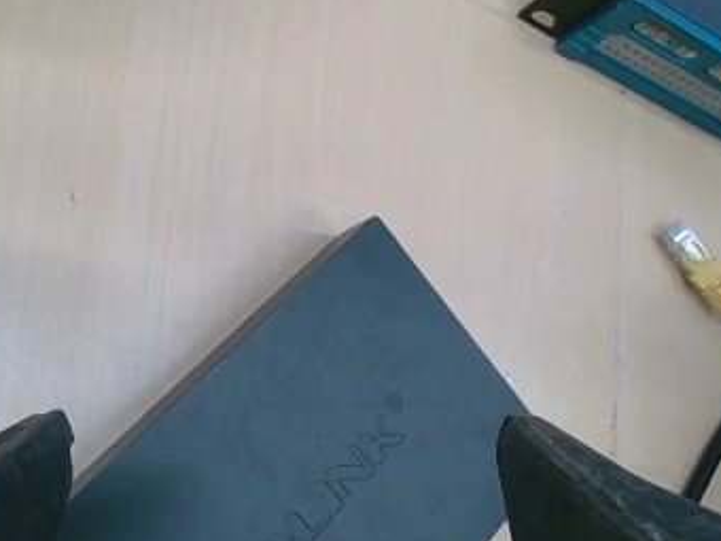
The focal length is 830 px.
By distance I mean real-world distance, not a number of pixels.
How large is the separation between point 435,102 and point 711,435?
17.7 cm

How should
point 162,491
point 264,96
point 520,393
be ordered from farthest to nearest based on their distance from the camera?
point 520,393, point 264,96, point 162,491

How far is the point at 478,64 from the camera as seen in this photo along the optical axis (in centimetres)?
32.2

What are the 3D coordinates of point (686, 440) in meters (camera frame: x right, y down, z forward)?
(0.130, 0.068, 0.334)

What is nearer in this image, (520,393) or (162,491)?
(162,491)

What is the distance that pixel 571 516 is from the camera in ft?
0.37

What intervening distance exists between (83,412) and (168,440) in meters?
0.03

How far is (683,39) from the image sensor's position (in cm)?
32.4

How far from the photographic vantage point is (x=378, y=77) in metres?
0.30

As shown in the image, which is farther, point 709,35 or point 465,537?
point 709,35

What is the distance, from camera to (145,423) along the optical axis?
21.4 centimetres

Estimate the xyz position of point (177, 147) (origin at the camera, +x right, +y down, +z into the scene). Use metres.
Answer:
(-0.056, -0.037, 0.255)

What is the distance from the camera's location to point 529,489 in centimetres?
13.3

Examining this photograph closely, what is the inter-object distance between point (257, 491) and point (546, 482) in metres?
0.11

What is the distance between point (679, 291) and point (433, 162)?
0.13m

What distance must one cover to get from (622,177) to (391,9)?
11.8cm

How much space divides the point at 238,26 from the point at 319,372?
11.9 cm

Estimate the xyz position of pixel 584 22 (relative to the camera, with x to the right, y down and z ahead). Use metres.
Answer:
(0.085, -0.094, 0.330)

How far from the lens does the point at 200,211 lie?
254mm

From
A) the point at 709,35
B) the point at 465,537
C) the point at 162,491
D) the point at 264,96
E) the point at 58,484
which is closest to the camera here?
the point at 58,484

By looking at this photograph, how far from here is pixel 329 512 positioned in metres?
0.23

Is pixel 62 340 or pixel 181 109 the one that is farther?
pixel 181 109

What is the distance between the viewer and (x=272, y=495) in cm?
22.0
